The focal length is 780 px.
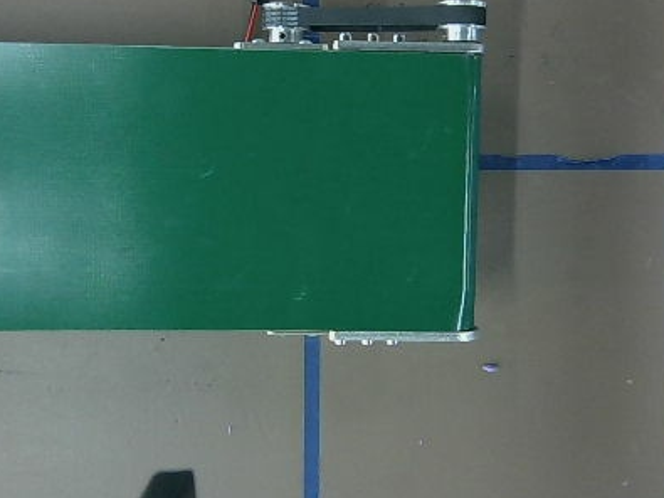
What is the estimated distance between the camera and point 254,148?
15.87 inches

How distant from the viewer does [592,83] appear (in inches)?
18.51

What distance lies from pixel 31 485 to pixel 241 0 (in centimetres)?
32.5

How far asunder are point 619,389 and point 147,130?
1.095ft

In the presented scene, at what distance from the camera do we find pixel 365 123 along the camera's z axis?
1.318ft

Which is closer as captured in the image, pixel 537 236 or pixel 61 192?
pixel 61 192

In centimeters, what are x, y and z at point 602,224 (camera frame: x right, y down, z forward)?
(17.1, -1.5, 48.4)

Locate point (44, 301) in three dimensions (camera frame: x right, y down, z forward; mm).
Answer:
(-148, 27, 412)

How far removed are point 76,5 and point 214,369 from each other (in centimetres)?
23.4

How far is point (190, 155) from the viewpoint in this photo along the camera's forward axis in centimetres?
40.3

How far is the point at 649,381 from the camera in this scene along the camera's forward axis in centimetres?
50.0

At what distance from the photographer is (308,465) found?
50.5 cm

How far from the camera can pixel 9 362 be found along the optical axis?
1.614 ft

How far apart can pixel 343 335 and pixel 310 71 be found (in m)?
0.140

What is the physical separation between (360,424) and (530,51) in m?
0.257

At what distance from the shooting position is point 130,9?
0.460 meters

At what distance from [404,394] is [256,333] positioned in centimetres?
10.1

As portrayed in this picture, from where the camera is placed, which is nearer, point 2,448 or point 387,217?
point 387,217

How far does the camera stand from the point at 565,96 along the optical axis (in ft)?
1.546

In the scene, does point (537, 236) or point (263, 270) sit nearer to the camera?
point (263, 270)

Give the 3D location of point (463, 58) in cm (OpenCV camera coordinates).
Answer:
(6.8, -9.9, 39.6)
